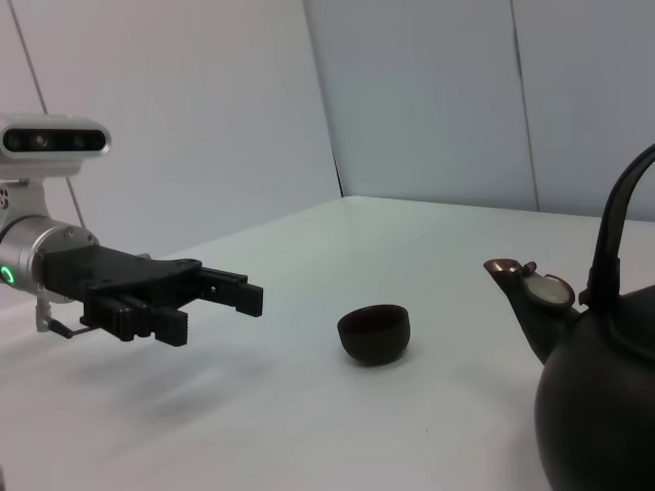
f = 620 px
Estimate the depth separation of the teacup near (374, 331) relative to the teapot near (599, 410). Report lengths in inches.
9
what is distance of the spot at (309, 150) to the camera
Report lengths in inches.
39
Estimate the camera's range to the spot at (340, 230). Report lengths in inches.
32
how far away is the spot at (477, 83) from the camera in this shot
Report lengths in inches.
29
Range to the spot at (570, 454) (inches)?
8
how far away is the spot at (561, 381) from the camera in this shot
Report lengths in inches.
9
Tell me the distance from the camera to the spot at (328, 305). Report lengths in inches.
22
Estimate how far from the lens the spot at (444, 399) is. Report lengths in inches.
15
